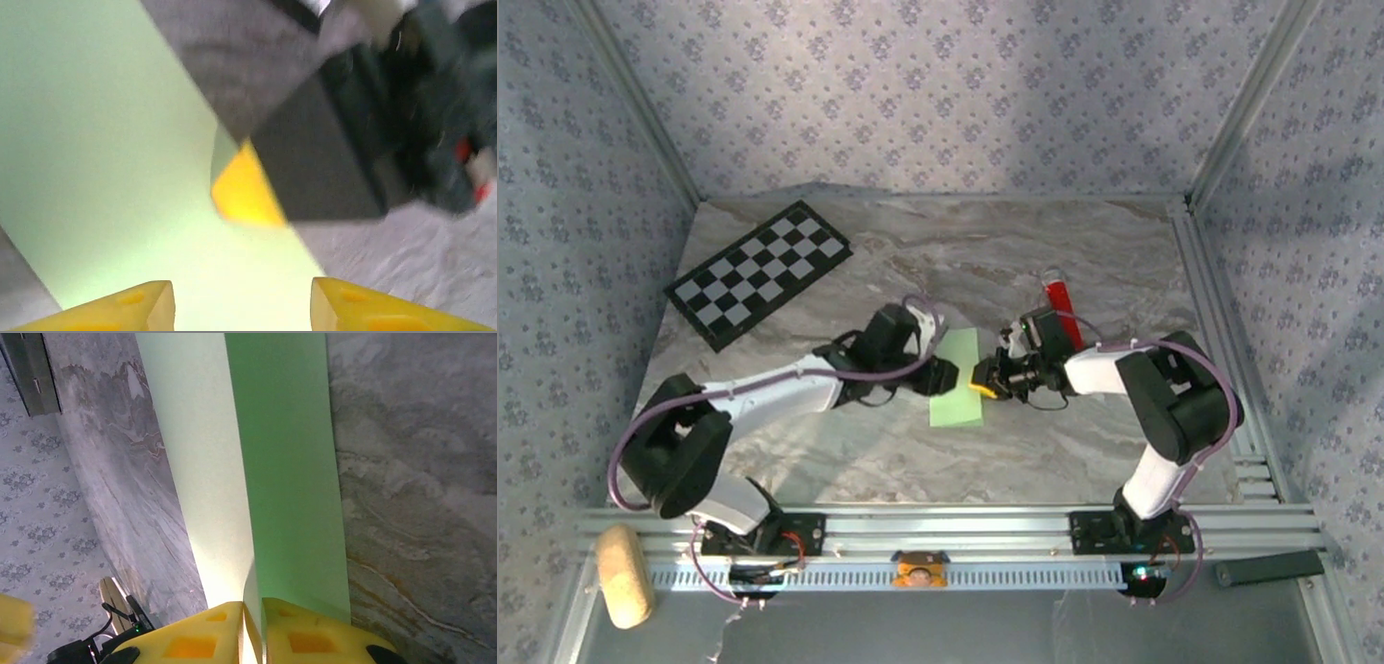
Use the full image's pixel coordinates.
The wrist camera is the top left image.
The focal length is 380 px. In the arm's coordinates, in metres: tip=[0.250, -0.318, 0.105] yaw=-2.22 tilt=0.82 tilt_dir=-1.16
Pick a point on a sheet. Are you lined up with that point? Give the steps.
Sheet: at (96, 148)
Going straight down, the gripper lands at: (148, 278)
Error right in the picture ≈ -0.027 m
Error up in the picture ≈ 0.057 m
Picture right, in the arm's axes = (cos(yaw), sin(yaw)) = (cos(-2.22), sin(-2.22)) = (-0.605, -0.797)
Picture up, in the arm's axes = (-sin(yaw), cos(yaw)) = (0.797, -0.605)
Move = error right * picture right + error up * picture up = -0.027 * (-0.605, -0.797) + 0.057 * (0.797, -0.605) = (0.062, -0.013) m
Goal = tip + move = (0.250, -0.318) + (0.062, -0.013) = (0.312, -0.331) m
Distance to move = sqrt(0.062^2 + (-0.013)^2) = 0.063 m
Lined up (within 0.02 m)? 0.063 >= 0.02, so no
